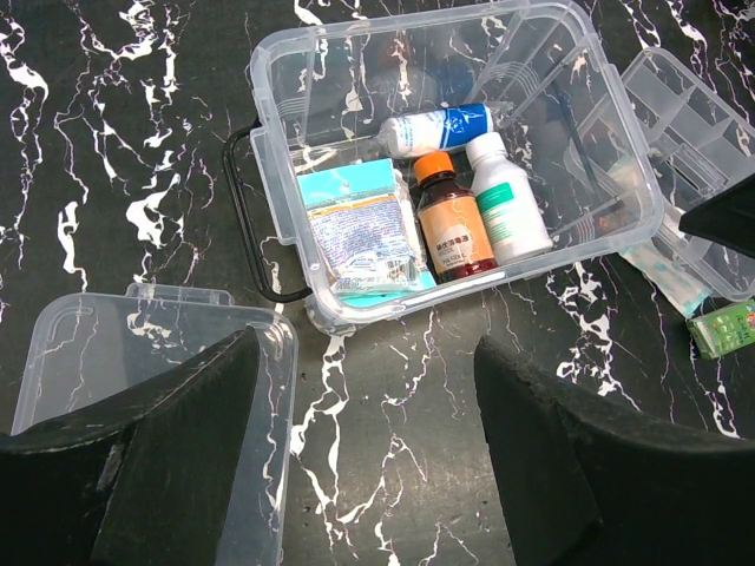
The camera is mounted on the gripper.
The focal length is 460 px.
Which vertical rule-of-thirds line is the lid nearer to: left or right? Answer: left
A person facing toward the camera: which side of the black handle is the orange cap @ (433, 165) on for them, left or right? Answer: left
If something were placed exactly halfway between the lid and the blue-and-white tube, would it appear to the left of the lid? Answer: no
If the image were mistakenly rotated a full 360 degrees, which side of centre would the white bottle @ (507, 201) land on, right or left? Answer: right
If the black handle were pushed sideways toward the image's nearest edge, would it go right or left? Answer: left
If the picture were mirrored top-to-bottom, would the orange cap @ (433, 165) then sit nearer the bottom edge than the lid? Answer: yes
